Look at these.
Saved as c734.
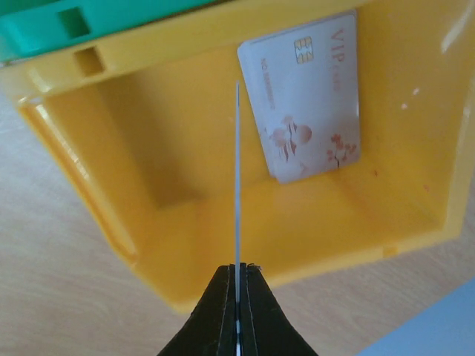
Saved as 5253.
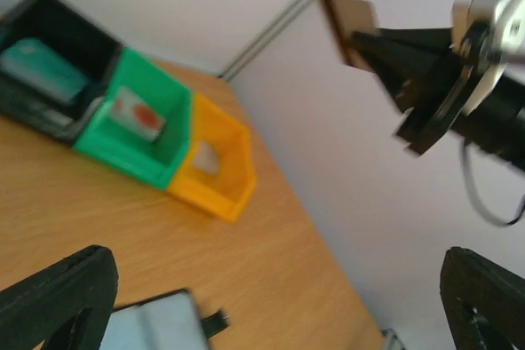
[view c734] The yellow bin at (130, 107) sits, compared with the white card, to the left in the photo.
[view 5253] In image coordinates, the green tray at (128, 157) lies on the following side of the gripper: left.
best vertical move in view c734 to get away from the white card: down
